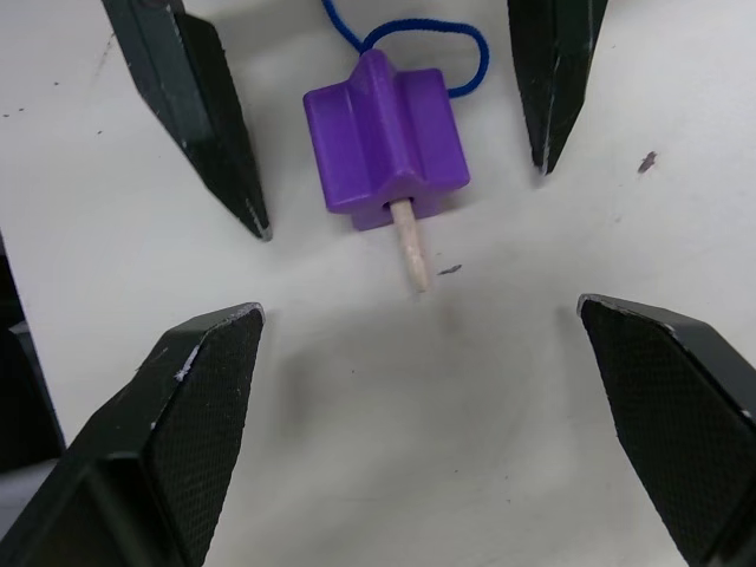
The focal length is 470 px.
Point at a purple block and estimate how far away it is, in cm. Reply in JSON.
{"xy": [386, 144], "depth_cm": 9.6}
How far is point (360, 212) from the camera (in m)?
0.106
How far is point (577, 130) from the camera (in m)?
0.125
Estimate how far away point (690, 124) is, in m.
0.127
